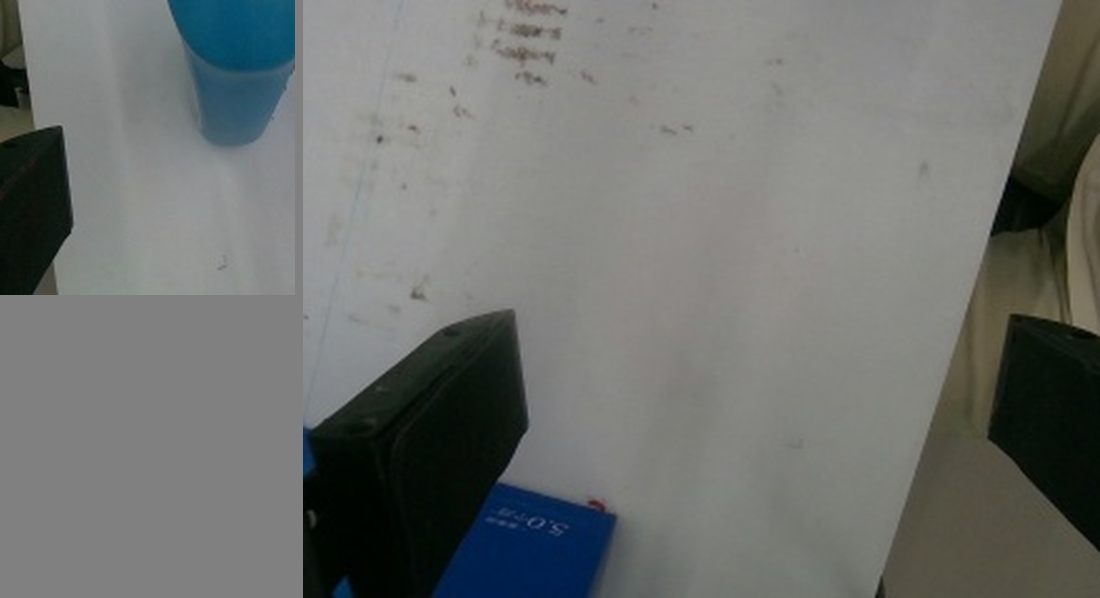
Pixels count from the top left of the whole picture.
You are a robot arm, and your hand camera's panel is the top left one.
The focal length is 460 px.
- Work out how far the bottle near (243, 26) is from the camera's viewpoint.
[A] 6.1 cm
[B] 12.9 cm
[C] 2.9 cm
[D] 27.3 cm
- B
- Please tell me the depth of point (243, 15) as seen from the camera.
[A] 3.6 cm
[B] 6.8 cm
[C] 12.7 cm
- C
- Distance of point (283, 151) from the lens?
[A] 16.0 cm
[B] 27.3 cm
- B
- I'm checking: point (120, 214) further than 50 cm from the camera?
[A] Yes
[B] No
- B
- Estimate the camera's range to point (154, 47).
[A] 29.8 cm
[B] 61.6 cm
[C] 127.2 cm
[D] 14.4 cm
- A
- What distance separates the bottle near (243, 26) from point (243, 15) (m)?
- 0.003 m
